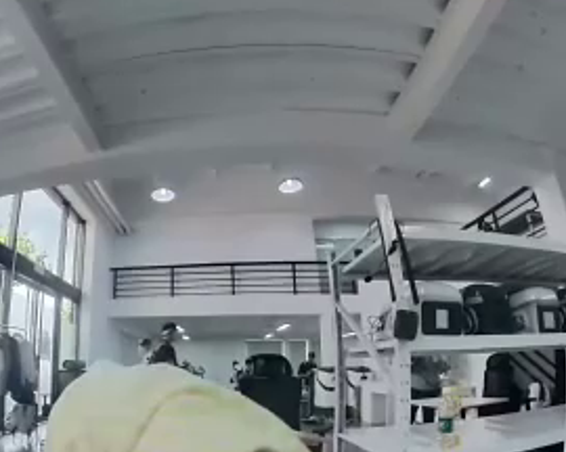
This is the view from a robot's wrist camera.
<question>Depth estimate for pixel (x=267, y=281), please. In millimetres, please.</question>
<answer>7631</answer>
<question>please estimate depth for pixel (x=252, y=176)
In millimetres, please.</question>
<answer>8307</answer>
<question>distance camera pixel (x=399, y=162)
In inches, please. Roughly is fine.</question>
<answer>93</answer>
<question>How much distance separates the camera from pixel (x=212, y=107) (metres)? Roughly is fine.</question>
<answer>2.04</answer>
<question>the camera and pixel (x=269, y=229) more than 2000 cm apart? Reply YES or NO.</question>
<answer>NO</answer>
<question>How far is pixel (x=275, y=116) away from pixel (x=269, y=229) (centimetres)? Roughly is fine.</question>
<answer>604</answer>
